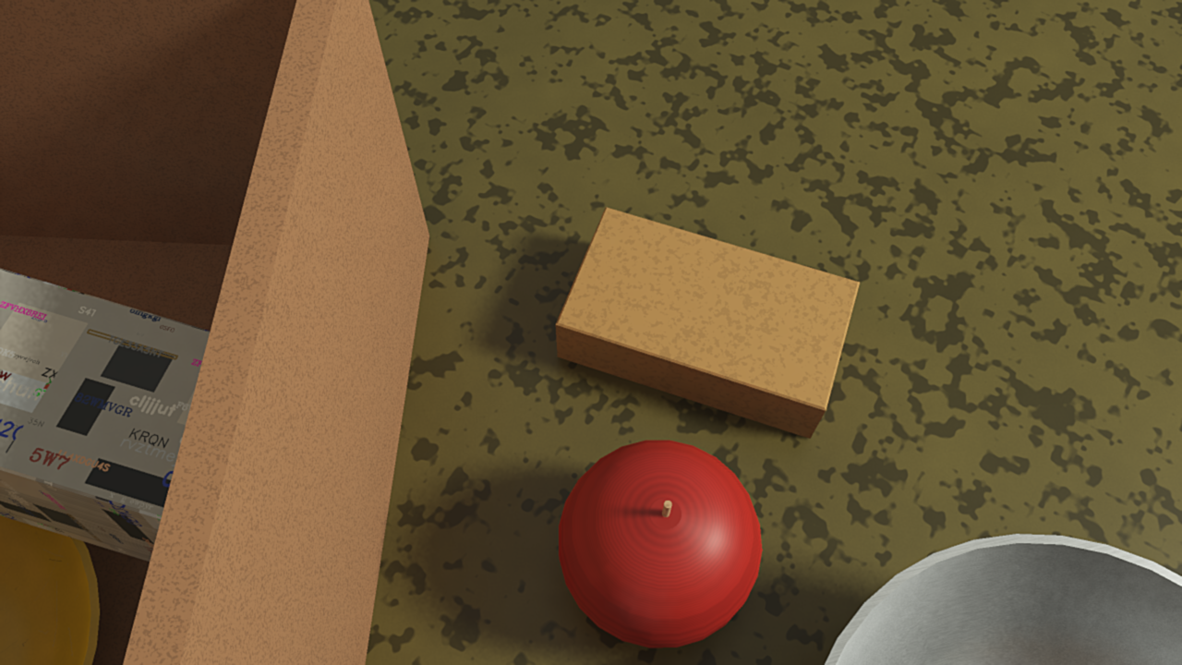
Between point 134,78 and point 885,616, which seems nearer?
point 885,616

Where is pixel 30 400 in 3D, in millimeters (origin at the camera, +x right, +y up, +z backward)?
(-173, -21, -300)

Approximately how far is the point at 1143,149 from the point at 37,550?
526mm

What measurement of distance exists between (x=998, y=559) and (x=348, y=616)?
22.4 centimetres

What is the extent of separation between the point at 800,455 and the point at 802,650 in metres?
0.08

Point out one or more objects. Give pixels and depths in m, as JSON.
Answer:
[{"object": "box", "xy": [707, 321], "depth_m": 0.398}]

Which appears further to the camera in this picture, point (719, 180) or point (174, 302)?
point (719, 180)

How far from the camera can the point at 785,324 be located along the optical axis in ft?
1.30

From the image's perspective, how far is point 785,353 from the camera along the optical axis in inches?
15.42

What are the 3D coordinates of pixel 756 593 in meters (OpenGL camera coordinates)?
(0.065, -0.102, -0.378)

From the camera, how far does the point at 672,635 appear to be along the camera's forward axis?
328 mm

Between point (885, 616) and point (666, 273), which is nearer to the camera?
point (885, 616)

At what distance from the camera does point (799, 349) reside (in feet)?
1.29

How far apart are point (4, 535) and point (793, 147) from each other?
0.38 m

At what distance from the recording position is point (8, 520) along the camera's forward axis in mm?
371

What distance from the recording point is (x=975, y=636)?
0.35m

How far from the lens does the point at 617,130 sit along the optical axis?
484mm

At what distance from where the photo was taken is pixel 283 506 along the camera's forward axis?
26.3 centimetres
